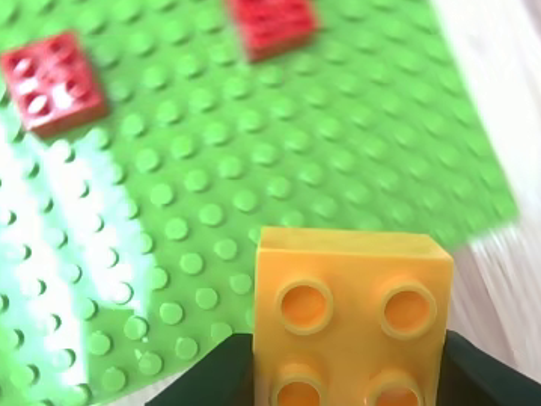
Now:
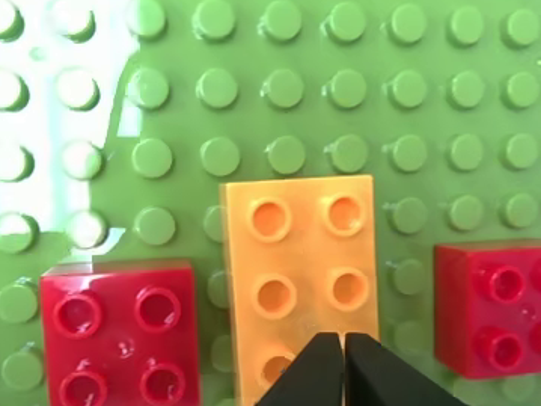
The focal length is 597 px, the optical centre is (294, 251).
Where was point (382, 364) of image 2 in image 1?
on the gripper
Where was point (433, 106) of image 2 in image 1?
out of view
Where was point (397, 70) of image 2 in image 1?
out of view
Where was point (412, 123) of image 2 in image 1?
out of view
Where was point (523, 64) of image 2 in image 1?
out of view
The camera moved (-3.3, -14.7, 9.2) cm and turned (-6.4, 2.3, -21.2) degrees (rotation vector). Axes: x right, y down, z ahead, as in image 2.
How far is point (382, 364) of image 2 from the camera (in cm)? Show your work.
Same point in image 1: it moves with the camera, so can't triangulate
Depth ≈ 9.0 cm
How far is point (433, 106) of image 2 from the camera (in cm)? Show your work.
Same point in image 1: out of view, so can't triangulate
Depth ≈ 15.8 cm
